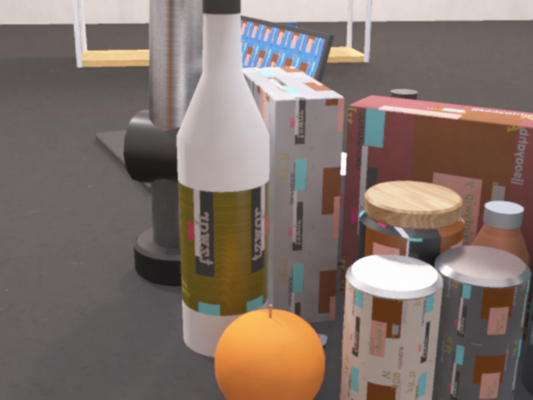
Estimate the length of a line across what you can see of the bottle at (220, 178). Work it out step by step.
Actual span ≈ 7.3 cm
Edges: (178, 178), (268, 178)
Apparent span = 268 − 178 = 90 px
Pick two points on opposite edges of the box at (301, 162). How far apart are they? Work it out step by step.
Actual span ≈ 25.9 cm
Edges: (291, 66), (319, 321)
Apparent span = √((319 − 291)² + (321 − 66)²) = 257 px
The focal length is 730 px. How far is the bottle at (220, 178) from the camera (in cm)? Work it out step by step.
Depth = focal length × actual span ÷ apparent span = 730 × 7.3 ÷ 90 = 59.2 cm
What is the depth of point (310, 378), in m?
0.517
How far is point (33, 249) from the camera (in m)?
0.840
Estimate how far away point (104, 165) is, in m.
1.160
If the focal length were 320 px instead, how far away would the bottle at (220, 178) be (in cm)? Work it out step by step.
Depth = focal length × actual span ÷ apparent span = 320 × 7.3 ÷ 90 = 26.0 cm
